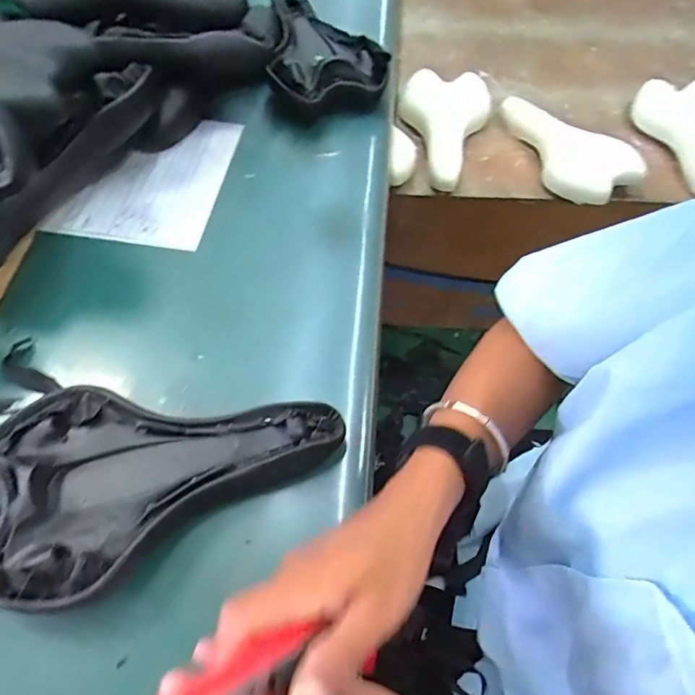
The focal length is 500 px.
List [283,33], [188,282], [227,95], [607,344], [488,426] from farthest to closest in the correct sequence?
[283,33] → [227,95] → [188,282] → [488,426] → [607,344]

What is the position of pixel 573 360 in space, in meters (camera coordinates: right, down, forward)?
(0.139, 0.008, 0.307)

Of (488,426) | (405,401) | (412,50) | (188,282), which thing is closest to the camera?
(488,426)

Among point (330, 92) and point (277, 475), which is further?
point (330, 92)

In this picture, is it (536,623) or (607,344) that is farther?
(536,623)

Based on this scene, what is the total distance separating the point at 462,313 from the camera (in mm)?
1280

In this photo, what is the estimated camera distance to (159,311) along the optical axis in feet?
1.813

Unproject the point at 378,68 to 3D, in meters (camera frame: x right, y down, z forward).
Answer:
(0.039, -0.355, 0.634)

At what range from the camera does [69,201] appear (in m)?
0.553

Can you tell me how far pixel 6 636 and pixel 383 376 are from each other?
1.003 meters

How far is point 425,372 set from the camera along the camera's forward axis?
1.347 metres

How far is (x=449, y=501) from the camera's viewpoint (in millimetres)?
293

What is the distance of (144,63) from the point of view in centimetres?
56.1

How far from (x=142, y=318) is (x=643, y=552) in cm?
49.9

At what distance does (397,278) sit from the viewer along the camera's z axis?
3.805 ft

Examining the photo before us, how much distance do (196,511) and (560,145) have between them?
807mm

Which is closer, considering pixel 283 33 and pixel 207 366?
pixel 207 366

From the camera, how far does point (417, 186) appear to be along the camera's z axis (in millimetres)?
828

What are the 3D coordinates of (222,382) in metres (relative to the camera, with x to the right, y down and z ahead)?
(-0.151, 0.042, 0.599)

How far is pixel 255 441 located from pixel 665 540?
268mm

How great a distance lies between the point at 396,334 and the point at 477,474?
43.77 inches

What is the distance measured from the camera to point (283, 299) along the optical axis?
0.566 meters

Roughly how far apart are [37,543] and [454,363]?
1.139 metres
